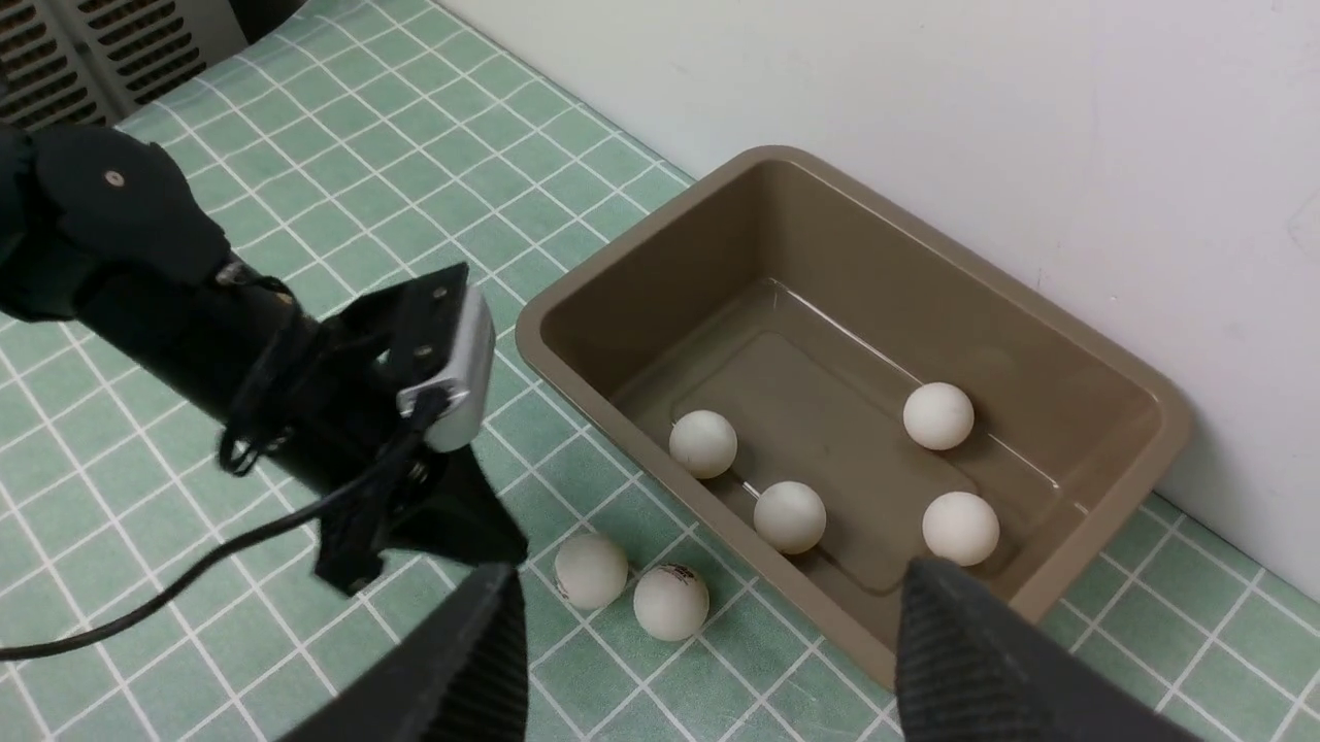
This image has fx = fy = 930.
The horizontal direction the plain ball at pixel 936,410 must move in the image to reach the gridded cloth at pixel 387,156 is left.
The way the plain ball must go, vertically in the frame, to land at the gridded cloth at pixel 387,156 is up.
